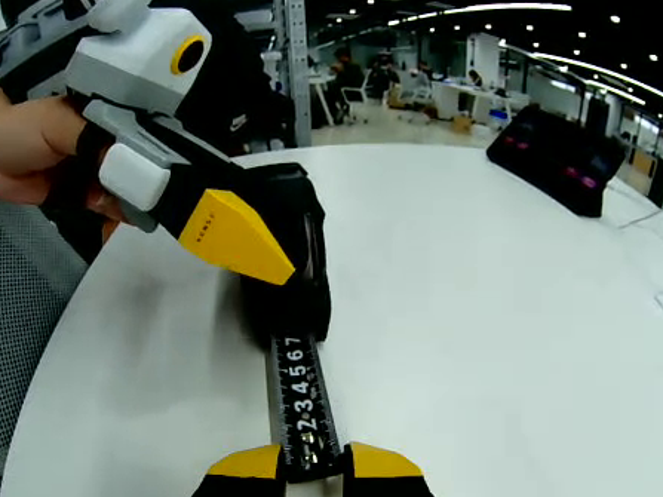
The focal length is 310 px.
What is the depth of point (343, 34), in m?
4.126
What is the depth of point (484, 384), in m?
0.150
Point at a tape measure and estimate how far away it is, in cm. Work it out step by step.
Location: (297, 382)
Endpoints: (277, 412), (328, 402)
Size in the image = √((328 − 277)² + (412 − 402)²) = 52 px
Physical size ≈ 2.2 cm
Depth = focal length × physical size ÷ size in the image = 310 × 2.2 ÷ 52 = 13.1 cm
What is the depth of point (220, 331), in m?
0.189
